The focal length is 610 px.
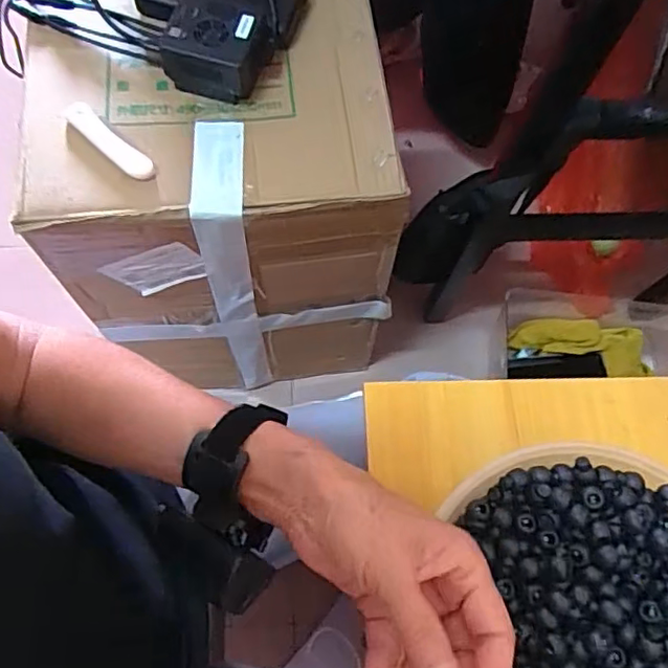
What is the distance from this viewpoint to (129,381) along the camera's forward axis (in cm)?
33.9

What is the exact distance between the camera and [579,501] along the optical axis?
0.384 m

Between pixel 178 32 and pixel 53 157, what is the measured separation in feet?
0.492

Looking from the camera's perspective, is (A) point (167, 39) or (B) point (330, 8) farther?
(B) point (330, 8)

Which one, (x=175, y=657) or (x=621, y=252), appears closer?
(x=175, y=657)

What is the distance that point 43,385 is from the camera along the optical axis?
331 millimetres

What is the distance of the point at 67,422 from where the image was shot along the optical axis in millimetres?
332

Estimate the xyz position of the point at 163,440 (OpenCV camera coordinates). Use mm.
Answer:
(-90, 56, 326)

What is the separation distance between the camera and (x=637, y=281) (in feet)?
3.407

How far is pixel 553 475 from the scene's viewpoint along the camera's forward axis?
1.306 feet

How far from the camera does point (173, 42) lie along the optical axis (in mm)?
522

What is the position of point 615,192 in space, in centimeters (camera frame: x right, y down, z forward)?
(45.8, -23.1, 100.0)

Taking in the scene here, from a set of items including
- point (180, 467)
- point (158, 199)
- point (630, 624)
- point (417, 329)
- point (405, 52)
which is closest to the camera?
point (180, 467)

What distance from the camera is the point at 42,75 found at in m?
0.547

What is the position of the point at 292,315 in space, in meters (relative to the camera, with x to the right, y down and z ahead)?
(-0.050, -0.022, 0.735)

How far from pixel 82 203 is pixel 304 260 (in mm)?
211

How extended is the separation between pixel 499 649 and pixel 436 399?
203 mm

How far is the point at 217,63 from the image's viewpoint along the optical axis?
511 millimetres

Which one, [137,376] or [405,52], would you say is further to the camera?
[405,52]

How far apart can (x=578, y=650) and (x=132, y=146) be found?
496mm

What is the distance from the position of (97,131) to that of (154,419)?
30.7 centimetres

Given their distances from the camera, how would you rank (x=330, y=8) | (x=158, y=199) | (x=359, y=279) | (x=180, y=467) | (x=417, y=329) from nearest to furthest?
(x=180, y=467)
(x=158, y=199)
(x=330, y=8)
(x=359, y=279)
(x=417, y=329)

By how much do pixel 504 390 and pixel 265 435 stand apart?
0.687 ft
